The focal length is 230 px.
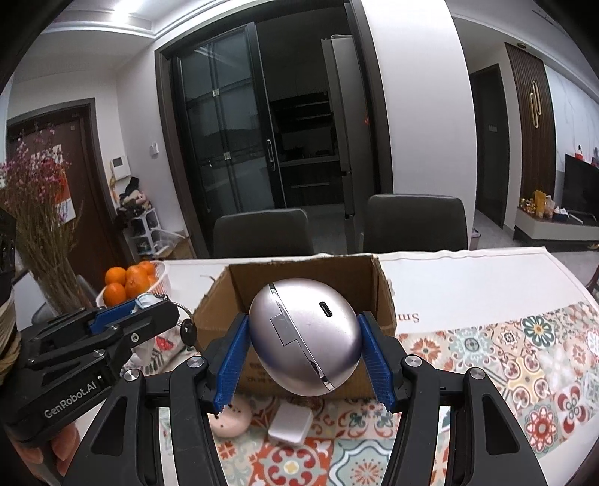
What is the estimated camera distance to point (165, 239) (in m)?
1.62

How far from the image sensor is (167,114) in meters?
1.26

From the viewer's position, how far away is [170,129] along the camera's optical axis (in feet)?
4.36

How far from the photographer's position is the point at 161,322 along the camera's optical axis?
11.6cm

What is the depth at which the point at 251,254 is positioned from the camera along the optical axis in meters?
0.76

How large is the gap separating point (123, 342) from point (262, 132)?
152.2 centimetres

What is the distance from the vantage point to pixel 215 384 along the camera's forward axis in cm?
6.5

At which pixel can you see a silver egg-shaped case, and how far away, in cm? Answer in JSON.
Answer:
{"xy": [303, 333], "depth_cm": 9.1}

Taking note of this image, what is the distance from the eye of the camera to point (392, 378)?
0.07 meters

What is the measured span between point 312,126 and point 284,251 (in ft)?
3.80

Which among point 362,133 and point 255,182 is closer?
point 362,133

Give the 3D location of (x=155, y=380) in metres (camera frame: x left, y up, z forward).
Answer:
(0.053, -0.045, 0.062)

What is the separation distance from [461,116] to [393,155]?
0.54 m

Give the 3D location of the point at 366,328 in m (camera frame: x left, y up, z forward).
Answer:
(-0.028, -0.031, 0.096)

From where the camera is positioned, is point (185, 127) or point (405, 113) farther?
point (185, 127)

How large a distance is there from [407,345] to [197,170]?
175.1cm

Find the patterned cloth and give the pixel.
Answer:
(524, 355)

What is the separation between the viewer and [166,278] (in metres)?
0.56

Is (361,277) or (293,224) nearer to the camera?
(361,277)
